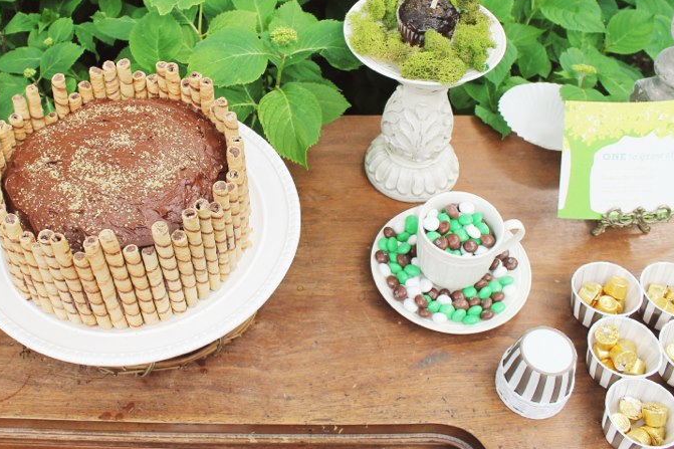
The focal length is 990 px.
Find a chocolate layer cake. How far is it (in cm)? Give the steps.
Location: (115, 169)
Opposite edges: (4, 193), (223, 145)
Span in pixels = sqrt((223 - 4)**2 + (193 - 145)**2) = 224 px
True span ~ 21.7 cm
Distance from the camera = focal length * true span / span in pixels = 990 * 21.7 / 224 = 95.9 cm
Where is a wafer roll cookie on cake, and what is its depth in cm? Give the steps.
Location: (121, 277)
Opposite edges: (104, 229), (138, 326)
Span in pixels = sqrt((138 - 104)**2 + (326 - 229)**2) = 103 px
True span ~ 9.4 cm
Distance from the camera = focal length * true span / span in pixels = 990 * 9.4 / 103 = 90.3 cm
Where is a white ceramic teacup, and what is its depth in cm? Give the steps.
Location: (463, 264)
Opposite edges: (422, 270), (513, 218)
Span in pixels = sqrt((513 - 422)**2 + (270 - 218)**2) = 105 px
True span ~ 10.9 cm
Distance from the camera = focal length * true span / span in pixels = 990 * 10.9 / 105 = 102.8 cm
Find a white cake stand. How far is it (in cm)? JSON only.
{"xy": [417, 126], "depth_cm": 110.5}
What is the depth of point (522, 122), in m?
1.202
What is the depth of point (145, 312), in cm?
95.1
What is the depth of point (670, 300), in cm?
102.6
